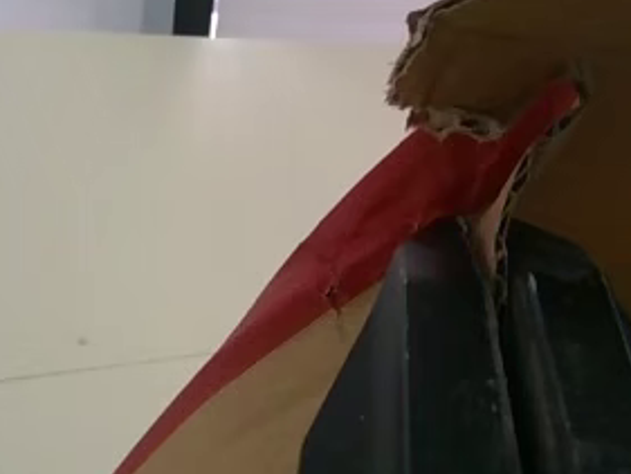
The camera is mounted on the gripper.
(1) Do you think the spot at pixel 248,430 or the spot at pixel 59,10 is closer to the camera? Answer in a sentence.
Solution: That's the spot at pixel 248,430.
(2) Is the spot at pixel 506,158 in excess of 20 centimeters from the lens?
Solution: Nope.
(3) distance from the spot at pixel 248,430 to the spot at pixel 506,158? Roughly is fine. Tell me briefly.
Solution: Around 8 centimeters.
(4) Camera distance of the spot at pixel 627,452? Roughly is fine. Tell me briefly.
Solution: 6 centimeters from the camera.
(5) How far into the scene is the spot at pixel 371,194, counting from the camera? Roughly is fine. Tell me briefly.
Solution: Approximately 10 centimeters.
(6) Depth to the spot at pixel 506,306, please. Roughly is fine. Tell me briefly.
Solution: Maybe 7 centimeters.
